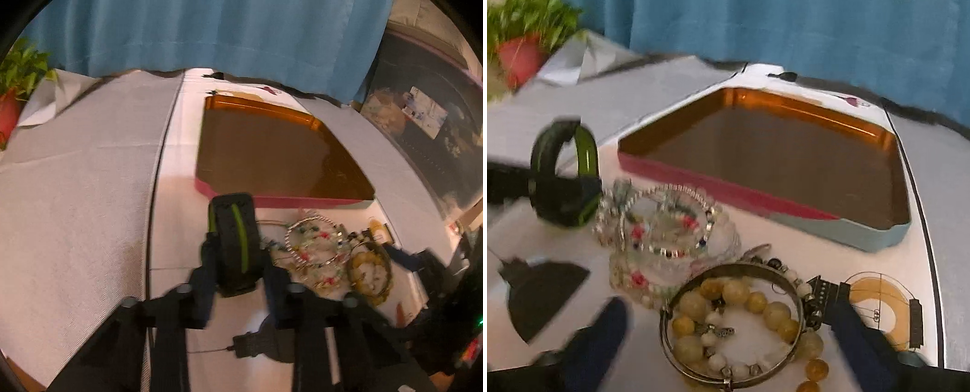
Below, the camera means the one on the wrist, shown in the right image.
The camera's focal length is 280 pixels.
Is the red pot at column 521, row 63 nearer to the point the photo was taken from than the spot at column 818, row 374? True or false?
False.
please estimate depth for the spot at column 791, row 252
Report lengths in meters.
From where the picture was taken, the spot at column 791, row 252 is about 0.166 meters away.
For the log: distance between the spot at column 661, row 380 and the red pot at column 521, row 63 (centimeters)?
The distance of the spot at column 661, row 380 from the red pot at column 521, row 63 is about 76.1 centimeters.
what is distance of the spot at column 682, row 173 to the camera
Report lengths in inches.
The distance between the lens and the spot at column 682, row 173 is 8.0 inches.
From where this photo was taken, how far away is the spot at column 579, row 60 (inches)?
The range from the camera to the spot at column 579, row 60 is 22.4 inches.
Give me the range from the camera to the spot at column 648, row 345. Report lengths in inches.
From where the picture was taken, the spot at column 648, row 345 is about 4.4 inches away.
